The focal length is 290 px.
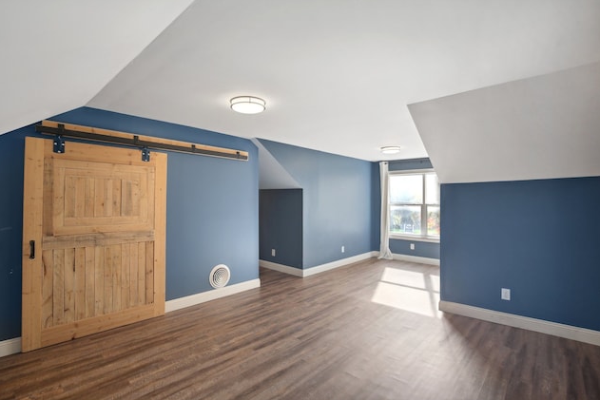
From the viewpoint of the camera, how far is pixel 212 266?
13.5 ft

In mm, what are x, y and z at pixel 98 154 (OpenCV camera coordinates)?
(-2152, -487, 3110)

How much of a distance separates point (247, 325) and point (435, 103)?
10.1ft

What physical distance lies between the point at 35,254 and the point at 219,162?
2224 millimetres

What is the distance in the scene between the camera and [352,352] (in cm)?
269

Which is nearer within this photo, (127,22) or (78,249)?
(127,22)

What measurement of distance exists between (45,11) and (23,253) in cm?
259

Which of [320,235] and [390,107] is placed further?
[320,235]

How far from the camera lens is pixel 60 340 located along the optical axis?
9.38ft

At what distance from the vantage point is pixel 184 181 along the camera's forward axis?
385cm

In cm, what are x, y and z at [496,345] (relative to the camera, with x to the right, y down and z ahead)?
(194, 144, 285)

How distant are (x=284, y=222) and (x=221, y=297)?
2.06 m

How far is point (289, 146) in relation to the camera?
5.10 metres

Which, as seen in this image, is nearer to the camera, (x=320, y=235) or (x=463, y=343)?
(x=463, y=343)

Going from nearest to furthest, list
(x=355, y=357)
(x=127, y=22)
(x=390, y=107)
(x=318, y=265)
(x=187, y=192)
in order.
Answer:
(x=127, y=22)
(x=355, y=357)
(x=390, y=107)
(x=187, y=192)
(x=318, y=265)

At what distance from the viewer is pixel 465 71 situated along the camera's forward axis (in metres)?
2.22

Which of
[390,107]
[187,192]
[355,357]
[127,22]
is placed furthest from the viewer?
[187,192]

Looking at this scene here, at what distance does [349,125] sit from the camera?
3848 millimetres

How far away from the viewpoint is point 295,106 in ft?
10.0

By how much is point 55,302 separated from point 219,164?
237 centimetres

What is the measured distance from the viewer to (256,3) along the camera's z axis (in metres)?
1.45

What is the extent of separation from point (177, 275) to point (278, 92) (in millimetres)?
2648

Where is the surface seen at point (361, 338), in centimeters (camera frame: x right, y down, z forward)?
(63, 143, 297)
